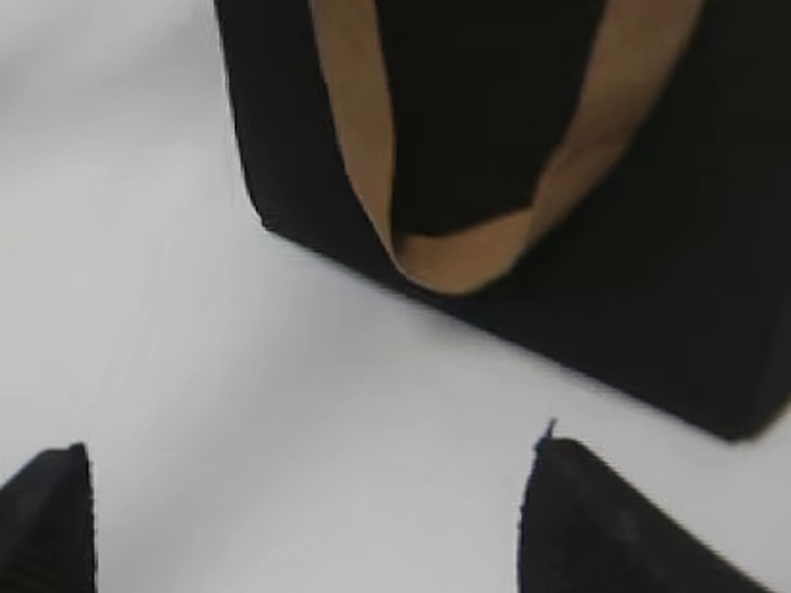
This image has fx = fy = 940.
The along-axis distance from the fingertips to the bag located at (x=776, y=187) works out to 16.7 cm.
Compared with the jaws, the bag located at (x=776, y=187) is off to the right.
